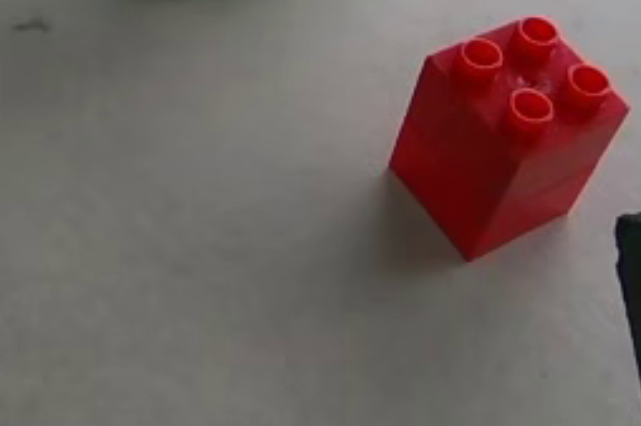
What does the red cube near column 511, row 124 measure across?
approximately 46 mm
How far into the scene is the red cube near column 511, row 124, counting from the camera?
approximately 186 mm
